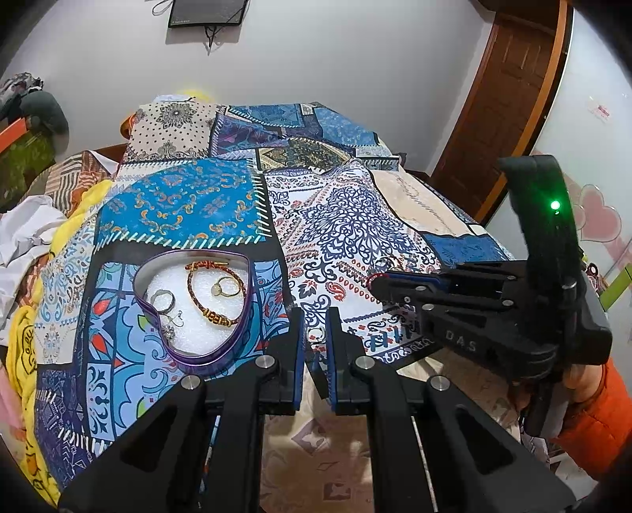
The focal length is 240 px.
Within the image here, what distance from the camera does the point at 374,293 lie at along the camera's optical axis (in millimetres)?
191

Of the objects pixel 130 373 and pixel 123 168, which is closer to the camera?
pixel 130 373

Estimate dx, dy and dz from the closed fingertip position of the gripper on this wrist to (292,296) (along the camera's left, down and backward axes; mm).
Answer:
(18, -4, -49)

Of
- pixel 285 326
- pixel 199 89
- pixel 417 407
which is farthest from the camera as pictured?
pixel 199 89

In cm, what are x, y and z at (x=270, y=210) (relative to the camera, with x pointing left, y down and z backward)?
(5.8, -5.5, -29.6)

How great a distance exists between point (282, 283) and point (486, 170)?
1955mm

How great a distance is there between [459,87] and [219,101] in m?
1.941

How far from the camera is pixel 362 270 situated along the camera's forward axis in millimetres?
207

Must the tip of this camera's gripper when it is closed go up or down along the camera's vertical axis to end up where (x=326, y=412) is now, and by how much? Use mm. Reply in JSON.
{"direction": "down", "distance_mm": 50}

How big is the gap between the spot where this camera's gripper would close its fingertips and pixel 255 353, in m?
0.064

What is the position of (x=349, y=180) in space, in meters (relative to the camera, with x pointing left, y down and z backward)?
(-0.043, -0.098, -0.312)

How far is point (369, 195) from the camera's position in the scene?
0.955 feet

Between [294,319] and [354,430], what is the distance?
74 millimetres

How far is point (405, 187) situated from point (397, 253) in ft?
0.766

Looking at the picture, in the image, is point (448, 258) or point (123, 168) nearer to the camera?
point (448, 258)

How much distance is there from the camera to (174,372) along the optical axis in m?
0.140

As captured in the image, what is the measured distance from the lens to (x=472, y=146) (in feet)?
5.125

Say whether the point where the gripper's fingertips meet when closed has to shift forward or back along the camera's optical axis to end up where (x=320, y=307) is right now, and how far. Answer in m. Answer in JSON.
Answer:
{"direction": "forward", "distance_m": 0.046}

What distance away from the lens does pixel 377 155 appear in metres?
0.626

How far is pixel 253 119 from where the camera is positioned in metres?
0.635

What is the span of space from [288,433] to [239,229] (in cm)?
21.6

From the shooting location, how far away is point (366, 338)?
15.4cm

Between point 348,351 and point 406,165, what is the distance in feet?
7.461

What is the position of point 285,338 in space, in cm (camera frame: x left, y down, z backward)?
(1.3, 3.5, -9.5)

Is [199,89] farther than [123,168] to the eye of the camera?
Yes

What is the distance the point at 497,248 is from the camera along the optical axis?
32.8 cm

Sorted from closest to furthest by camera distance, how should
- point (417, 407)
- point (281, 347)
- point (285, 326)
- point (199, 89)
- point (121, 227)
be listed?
point (417, 407) < point (281, 347) < point (285, 326) < point (121, 227) < point (199, 89)
